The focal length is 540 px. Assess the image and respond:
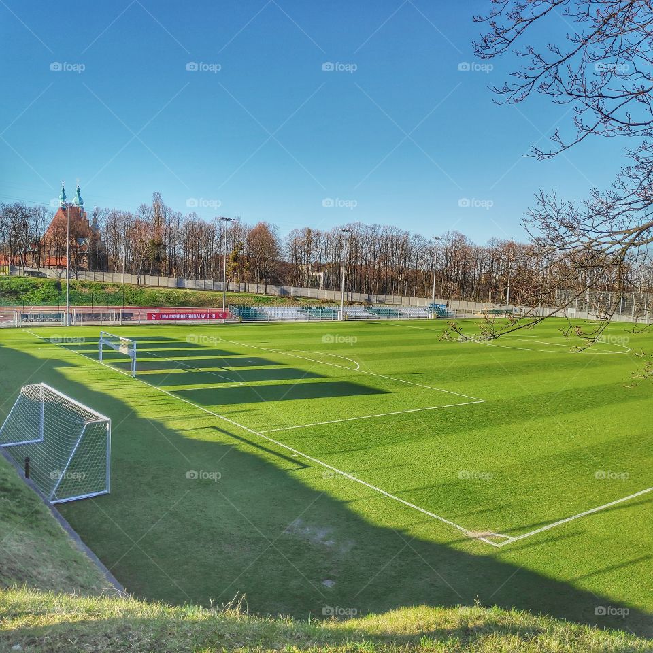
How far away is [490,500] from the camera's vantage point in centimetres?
1048

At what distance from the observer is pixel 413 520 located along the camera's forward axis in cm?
955

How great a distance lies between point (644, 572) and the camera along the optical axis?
804 centimetres

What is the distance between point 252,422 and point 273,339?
71.1ft

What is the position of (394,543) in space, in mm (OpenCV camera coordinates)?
(1096, 3521, 8688)

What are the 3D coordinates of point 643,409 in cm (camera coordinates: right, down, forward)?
(1120, 292, 1897)

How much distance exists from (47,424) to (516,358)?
25634 millimetres

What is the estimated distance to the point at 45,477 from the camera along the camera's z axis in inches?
415

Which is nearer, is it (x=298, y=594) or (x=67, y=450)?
(x=298, y=594)

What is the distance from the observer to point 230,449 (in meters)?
13.0

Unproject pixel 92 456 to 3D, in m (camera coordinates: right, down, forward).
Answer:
(-5.18, 2.86, 11.84)

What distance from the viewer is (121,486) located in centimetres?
1051

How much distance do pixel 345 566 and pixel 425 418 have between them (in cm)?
903

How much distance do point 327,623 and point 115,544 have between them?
4.18 m

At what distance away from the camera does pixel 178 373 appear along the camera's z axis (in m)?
22.3

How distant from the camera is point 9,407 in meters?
15.6

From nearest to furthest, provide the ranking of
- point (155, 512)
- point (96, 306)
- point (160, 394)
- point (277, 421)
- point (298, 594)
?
point (298, 594) < point (155, 512) < point (277, 421) < point (160, 394) < point (96, 306)

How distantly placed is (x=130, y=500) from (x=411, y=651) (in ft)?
22.9

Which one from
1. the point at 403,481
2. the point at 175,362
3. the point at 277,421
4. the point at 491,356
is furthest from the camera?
the point at 491,356

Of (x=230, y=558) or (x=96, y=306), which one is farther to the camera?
(x=96, y=306)

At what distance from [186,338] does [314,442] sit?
23.2 meters

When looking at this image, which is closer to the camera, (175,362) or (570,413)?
(570,413)

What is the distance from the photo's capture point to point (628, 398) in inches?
814
